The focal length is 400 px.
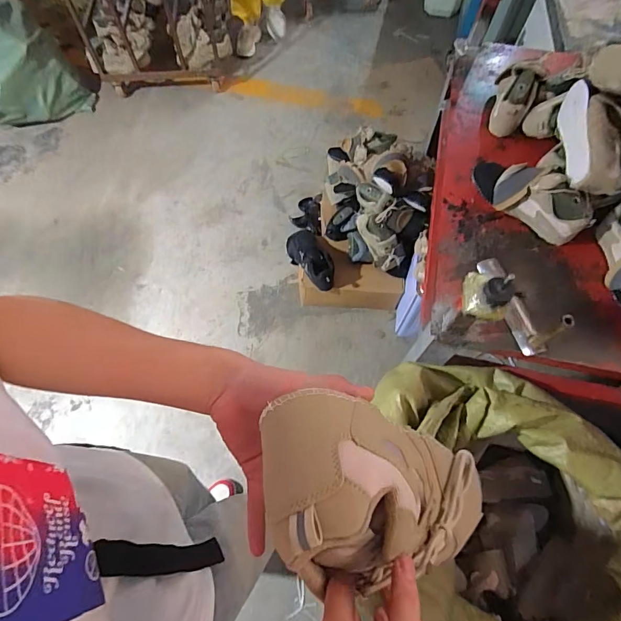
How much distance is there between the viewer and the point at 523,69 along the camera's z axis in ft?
3.27

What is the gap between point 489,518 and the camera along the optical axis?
97.0 cm

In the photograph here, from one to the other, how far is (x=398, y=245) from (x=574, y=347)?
70.6 cm

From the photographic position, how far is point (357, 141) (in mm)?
1505

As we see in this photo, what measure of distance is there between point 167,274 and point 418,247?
1.04 meters

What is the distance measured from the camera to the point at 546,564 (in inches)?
36.08

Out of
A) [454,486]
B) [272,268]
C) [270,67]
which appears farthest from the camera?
[270,67]

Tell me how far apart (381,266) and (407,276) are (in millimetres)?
133

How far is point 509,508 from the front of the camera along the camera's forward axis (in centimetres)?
99.0

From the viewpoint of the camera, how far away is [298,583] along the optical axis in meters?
1.22

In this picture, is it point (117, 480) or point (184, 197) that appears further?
point (184, 197)

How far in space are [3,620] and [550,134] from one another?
1.22 metres

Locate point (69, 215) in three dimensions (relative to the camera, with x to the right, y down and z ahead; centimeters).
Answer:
(-113.1, -44.7, 188.5)

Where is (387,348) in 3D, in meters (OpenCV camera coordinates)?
(0.305, 0.151, 1.594)

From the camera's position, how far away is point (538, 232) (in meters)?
0.90

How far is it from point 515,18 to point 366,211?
1356mm

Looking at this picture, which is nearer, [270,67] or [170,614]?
[170,614]

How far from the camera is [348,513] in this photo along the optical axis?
0.22m

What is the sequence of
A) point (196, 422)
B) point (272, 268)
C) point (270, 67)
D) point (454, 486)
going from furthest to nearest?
point (270, 67) → point (272, 268) → point (196, 422) → point (454, 486)

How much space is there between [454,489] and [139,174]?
7.179 feet

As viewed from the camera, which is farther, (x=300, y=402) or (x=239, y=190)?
(x=239, y=190)

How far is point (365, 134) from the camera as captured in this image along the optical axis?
1537 mm

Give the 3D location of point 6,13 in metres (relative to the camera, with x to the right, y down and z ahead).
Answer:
(-1.371, -1.335, 1.805)
